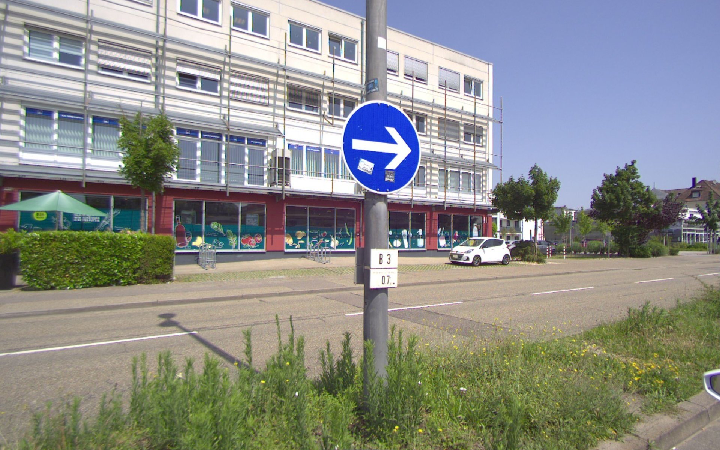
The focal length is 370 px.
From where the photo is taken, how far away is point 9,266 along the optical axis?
10.0m

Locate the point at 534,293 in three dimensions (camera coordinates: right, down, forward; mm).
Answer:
(4606, 1685, 9882)

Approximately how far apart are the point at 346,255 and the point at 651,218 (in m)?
24.5

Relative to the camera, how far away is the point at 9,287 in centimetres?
997

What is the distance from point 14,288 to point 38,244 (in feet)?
4.25

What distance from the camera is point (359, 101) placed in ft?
7.78

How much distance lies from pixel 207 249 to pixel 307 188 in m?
5.72

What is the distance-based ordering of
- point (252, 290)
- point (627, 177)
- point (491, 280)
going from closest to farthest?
point (252, 290), point (491, 280), point (627, 177)

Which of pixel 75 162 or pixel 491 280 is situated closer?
pixel 491 280

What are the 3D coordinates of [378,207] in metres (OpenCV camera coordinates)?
(0.99, -1.19, 23.08)

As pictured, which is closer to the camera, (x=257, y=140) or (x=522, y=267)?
(x=522, y=267)

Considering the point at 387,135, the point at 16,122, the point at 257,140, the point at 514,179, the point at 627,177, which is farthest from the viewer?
the point at 627,177

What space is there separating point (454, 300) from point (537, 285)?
4431 mm

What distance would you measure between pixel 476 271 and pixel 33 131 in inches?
749

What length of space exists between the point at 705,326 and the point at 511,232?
74.5 meters

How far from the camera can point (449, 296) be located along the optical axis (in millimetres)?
9489

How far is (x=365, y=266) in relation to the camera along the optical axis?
16.5 metres

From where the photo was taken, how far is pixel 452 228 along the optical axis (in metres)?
26.3

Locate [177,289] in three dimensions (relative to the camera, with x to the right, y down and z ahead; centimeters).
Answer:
(-511, 164, 1020)

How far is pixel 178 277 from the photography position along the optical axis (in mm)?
12295

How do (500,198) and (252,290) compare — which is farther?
(500,198)

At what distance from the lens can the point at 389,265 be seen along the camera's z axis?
1709cm

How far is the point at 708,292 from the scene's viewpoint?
657 cm
